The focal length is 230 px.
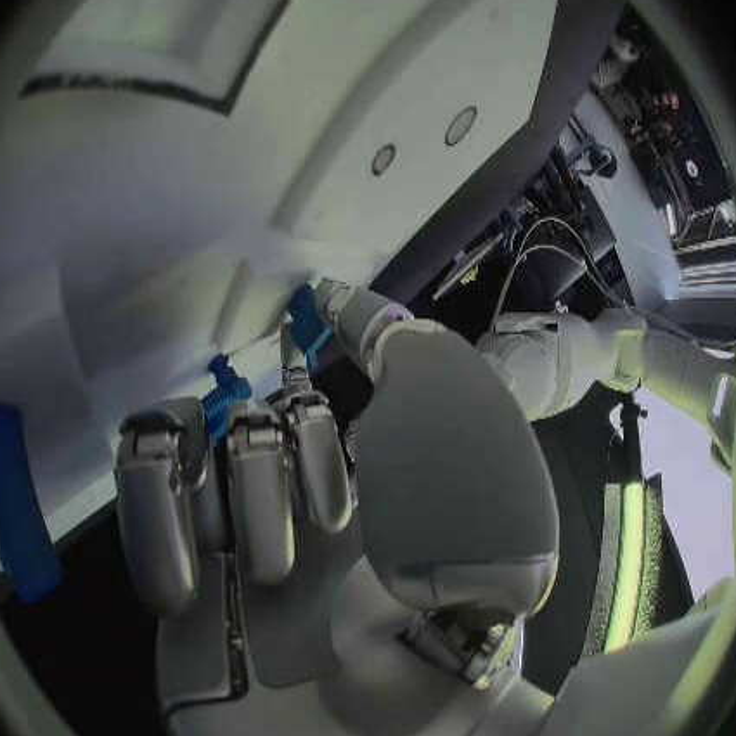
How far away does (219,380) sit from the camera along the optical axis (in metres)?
0.127

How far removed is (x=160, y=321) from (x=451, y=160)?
17.1cm

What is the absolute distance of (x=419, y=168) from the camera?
109 mm

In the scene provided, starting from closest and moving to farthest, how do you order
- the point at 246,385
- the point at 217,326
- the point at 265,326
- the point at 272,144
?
1. the point at 272,144
2. the point at 217,326
3. the point at 265,326
4. the point at 246,385

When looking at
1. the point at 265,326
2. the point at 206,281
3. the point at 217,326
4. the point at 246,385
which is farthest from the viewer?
the point at 246,385

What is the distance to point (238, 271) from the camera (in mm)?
87

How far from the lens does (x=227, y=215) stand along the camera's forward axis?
0.205 ft

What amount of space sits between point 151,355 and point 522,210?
138.5cm

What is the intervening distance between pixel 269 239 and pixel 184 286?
3.7 centimetres

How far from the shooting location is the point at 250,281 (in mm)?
91

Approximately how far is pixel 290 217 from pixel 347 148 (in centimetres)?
3.0

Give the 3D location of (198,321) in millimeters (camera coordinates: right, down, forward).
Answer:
(-77, -18, 89)

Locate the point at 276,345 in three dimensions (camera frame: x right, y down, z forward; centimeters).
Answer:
(-7.7, -1.6, 18.8)

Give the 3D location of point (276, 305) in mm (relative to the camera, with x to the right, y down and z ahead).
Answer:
(-52, -29, 125)

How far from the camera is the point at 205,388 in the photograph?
0.471ft

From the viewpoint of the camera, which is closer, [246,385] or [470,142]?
[470,142]

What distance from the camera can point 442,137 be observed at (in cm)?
9.4

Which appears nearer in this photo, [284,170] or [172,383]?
[284,170]

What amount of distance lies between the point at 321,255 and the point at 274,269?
0.030m

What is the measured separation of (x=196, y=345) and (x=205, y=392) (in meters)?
0.062

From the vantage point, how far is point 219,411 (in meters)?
0.161

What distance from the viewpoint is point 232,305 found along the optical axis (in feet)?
0.317
